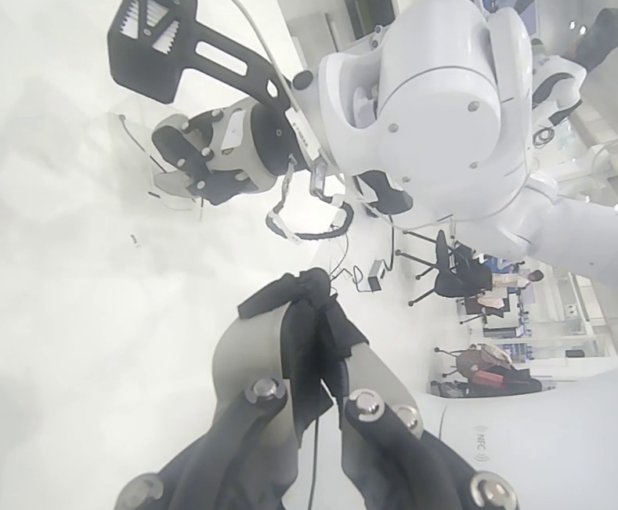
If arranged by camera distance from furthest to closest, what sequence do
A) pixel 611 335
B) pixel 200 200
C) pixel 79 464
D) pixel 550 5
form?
pixel 550 5 → pixel 611 335 → pixel 200 200 → pixel 79 464

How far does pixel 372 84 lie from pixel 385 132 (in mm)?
68

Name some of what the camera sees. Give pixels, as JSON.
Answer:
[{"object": "thin black zip tie", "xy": [314, 445]}]

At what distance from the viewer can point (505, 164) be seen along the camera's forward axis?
25.5cm

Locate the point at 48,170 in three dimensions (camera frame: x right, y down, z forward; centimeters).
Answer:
(-19.7, -5.9, 29.1)

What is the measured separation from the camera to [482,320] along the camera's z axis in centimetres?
448.4

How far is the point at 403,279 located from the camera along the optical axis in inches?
125.71

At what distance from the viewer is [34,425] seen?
0.233 meters

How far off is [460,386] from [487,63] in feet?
12.207

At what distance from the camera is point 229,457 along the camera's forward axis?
0.231 feet

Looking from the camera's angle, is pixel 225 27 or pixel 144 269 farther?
pixel 225 27

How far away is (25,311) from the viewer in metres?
0.249

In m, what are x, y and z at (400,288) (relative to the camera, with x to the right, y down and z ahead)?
(0.830, 0.332, 3.086)

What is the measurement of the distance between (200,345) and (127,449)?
11.7cm

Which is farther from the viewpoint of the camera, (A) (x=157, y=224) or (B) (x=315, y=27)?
(B) (x=315, y=27)

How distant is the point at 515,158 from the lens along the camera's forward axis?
0.835 feet

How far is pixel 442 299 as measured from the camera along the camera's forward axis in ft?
13.807

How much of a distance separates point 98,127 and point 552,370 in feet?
13.860
